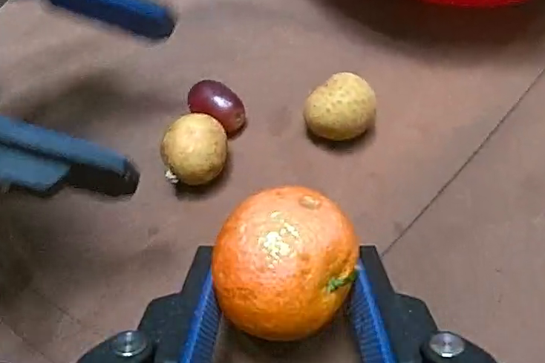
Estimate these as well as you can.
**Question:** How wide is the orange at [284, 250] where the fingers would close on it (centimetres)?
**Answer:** 3.6

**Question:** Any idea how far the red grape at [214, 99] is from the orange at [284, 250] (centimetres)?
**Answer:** 9.0

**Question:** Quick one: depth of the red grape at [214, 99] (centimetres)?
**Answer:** 18.0

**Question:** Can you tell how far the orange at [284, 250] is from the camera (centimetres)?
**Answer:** 10.6

